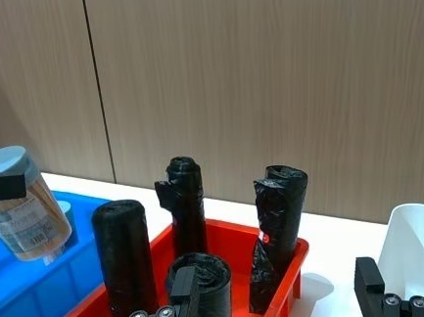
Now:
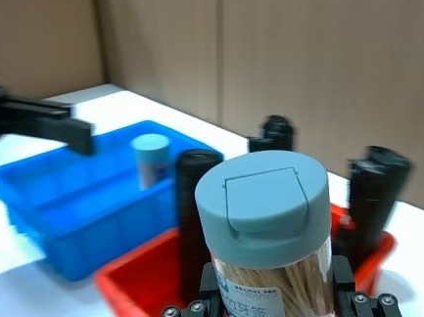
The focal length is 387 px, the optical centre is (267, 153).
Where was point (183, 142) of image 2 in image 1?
[85, 202]
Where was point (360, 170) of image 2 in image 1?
[262, 188]
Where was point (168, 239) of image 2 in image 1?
[98, 297]
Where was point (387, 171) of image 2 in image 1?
[287, 184]
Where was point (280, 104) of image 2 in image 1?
[175, 147]
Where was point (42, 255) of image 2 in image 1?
out of view
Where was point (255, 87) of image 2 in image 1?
[146, 136]
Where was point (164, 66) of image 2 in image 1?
[44, 131]
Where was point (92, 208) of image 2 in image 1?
out of view
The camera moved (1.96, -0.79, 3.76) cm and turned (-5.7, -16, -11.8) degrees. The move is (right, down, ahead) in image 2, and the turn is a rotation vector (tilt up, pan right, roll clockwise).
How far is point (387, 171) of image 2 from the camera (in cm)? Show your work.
Match in image 1: (287, 184)
Lens distortion: small
With the camera's turn undone = (287, 184) rotated by (5.7, 16, 11.8) degrees = (396, 161)
Parallax in y = 161 − 171 = -10 px
Pixels from centre = 161 − 153 = 8 px
Depth = (focal length × move down − pixels from centre × move ahead) / parallax = (387 × (-0.79) − 8 × 3.76) / (-10) = (-305.73 − 30.08) / (-10) = -335.81 / (-10) = 33.6 cm
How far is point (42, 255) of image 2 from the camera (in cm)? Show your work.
Match in image 1: out of view, so can't triangulate
Depth by eye ≈ 43.2 cm
